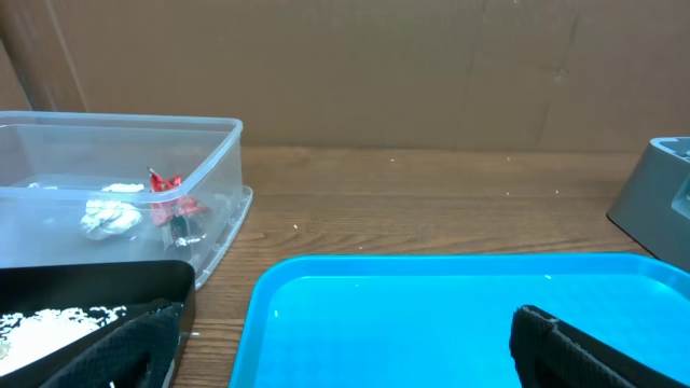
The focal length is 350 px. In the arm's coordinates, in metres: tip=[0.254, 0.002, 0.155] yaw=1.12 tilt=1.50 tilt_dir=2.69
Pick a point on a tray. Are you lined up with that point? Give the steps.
Tray: pixel (364, 321)
Where the gripper would land if lowered vertically: below the image
Error right in the image: about 0.022 m
Error up in the image: about 0.136 m
Image right, in the arm's axes = (cos(yaw), sin(yaw)) = (cos(1.12), sin(1.12)) = (0.436, 0.900)
Image up, in the arm's axes = (-sin(yaw), cos(yaw)) = (-0.900, 0.436)
Move = error right * image right + error up * image up = 0.022 * (0.436, 0.900) + 0.136 * (-0.900, 0.436) = (-0.113, 0.079) m
New position = tip + move = (0.254, 0.002) + (-0.113, 0.079) = (0.141, 0.081) m
Length of the move = sqrt((-0.113)^2 + 0.079^2) = 0.138 m
Lined up (within 0.02 m)? 0.138 >= 0.02, so no
